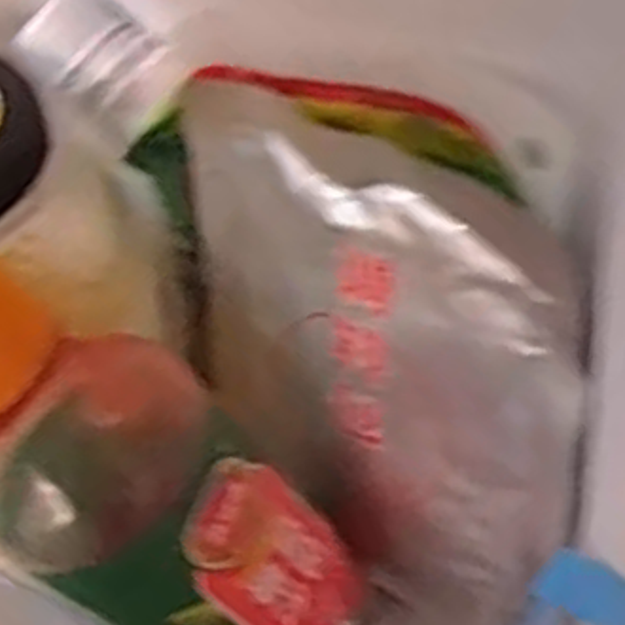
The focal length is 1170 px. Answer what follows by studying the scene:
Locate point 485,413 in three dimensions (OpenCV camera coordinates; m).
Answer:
(0.041, 0.024, 0.275)

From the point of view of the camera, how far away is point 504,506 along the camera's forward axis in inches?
11.37

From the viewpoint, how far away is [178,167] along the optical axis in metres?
0.316

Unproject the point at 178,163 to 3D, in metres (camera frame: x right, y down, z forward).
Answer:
(-0.035, -0.039, 0.315)

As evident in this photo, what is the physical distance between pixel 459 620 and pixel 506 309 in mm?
100

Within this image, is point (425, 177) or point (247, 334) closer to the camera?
point (425, 177)

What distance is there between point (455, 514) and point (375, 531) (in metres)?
0.028

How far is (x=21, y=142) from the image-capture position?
0.902 feet

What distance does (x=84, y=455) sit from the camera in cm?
29.2

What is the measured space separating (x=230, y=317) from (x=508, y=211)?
0.112 meters

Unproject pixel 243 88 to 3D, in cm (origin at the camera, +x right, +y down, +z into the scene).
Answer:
(-1.6, -5.5, 28.9)

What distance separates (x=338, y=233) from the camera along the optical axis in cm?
27.9

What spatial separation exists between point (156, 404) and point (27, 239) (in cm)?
5.0

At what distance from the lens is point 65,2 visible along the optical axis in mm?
302

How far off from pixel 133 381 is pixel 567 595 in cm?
11.3

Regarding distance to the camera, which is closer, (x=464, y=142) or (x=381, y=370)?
(x=464, y=142)

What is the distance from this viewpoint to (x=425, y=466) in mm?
294

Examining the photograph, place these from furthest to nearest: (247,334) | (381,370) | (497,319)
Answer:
(247,334) > (381,370) > (497,319)

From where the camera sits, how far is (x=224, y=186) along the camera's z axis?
1.025 ft

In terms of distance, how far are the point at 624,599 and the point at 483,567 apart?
3.7cm

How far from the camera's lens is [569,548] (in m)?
0.256

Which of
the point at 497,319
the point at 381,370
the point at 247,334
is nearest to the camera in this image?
the point at 497,319
